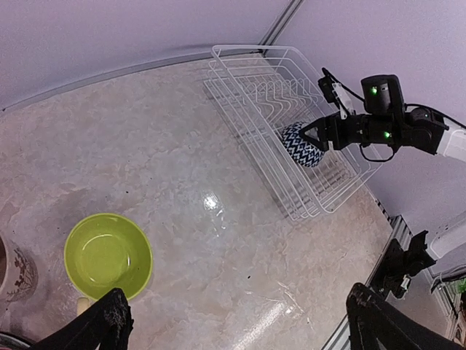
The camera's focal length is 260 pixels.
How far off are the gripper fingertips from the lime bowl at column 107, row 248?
0.282 m
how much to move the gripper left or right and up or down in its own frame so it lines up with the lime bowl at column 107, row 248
0.172 m left; 0.138 m down
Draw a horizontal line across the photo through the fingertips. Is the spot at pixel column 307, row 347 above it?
no
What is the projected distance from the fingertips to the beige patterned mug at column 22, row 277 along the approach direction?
0.071 m
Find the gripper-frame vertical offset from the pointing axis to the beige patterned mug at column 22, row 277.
0.104 m down
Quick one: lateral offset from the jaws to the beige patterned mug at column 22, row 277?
0.238 m left
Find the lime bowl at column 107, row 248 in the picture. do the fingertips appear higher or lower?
lower
